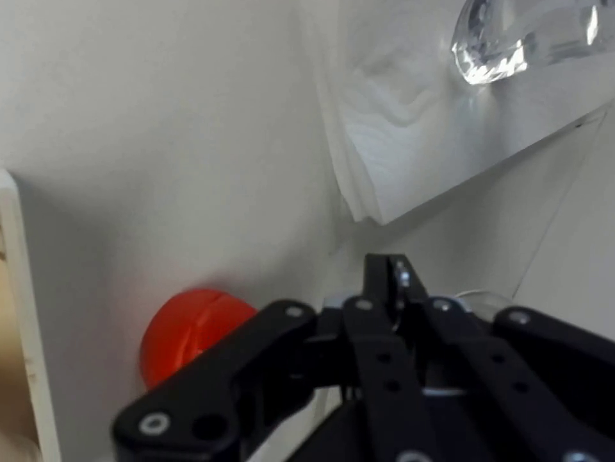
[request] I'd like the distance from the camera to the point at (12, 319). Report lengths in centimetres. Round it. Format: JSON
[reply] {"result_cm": 17}
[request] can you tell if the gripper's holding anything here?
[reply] It's not clear from this view, since the gripper's black linkages hide most of what's around its fingers.
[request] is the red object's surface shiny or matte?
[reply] Shiny
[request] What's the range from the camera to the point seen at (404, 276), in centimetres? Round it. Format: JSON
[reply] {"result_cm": 15}
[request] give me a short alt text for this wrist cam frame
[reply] Black gripper over a pale tabletop
